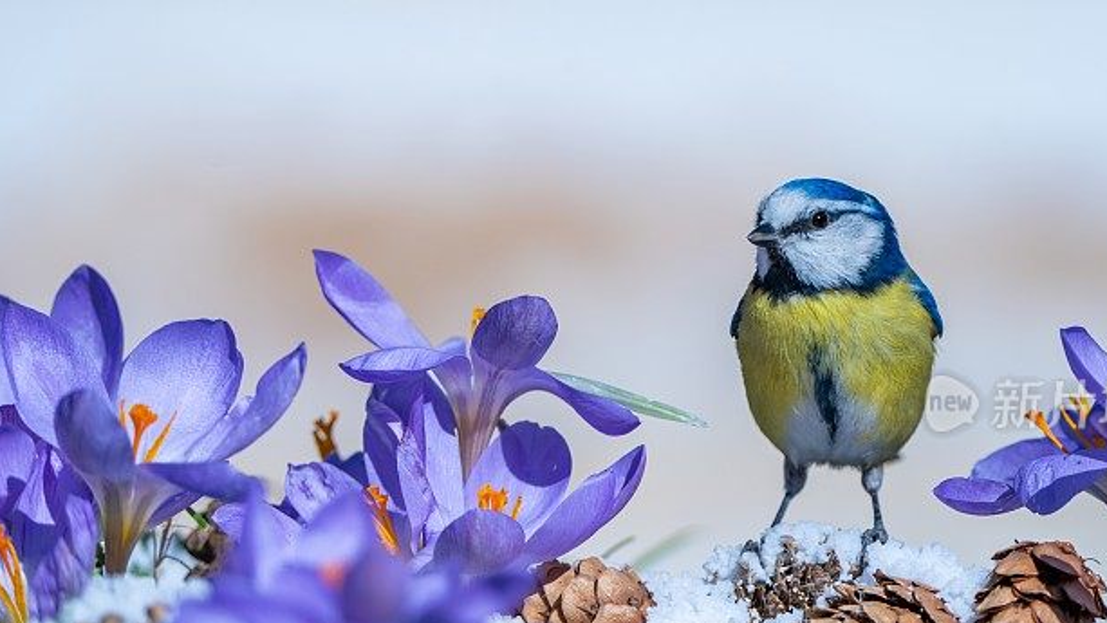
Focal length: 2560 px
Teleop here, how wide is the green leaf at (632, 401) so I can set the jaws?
4 mm
